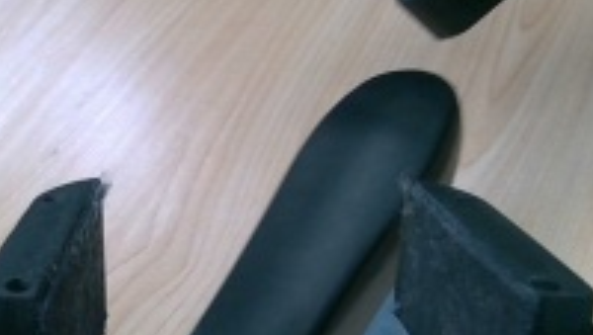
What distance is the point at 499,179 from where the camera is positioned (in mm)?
273

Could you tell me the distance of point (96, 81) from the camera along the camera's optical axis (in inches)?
15.29

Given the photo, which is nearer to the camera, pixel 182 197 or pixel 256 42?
pixel 182 197

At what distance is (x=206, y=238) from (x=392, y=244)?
153 mm

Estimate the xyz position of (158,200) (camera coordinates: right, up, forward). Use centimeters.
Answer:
(-6.8, -1.6, 30.9)

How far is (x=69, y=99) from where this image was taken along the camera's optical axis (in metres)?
0.385

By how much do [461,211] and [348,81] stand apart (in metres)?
0.244

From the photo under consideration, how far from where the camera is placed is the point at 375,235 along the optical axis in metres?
0.145

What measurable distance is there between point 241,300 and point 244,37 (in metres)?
0.258

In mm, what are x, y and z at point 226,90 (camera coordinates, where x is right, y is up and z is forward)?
(-39, 42, 351)

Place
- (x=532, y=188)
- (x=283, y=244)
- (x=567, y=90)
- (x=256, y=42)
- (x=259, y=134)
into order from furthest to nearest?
(x=256, y=42) → (x=259, y=134) → (x=567, y=90) → (x=532, y=188) → (x=283, y=244)

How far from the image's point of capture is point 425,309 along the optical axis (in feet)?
0.317

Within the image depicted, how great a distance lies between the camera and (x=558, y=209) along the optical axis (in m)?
0.258

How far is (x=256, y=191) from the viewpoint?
0.299 meters

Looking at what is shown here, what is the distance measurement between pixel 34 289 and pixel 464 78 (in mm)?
274

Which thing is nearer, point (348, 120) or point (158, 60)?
point (348, 120)

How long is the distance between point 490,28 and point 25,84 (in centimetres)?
28.2

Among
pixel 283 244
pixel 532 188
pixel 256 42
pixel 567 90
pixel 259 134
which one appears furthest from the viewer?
pixel 256 42

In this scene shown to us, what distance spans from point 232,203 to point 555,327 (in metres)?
0.232

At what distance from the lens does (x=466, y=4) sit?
22.2cm

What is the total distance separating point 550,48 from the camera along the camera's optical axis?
314mm

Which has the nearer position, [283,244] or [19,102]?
[283,244]

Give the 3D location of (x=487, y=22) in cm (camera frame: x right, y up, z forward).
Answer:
(9.1, 7.1, 33.6)
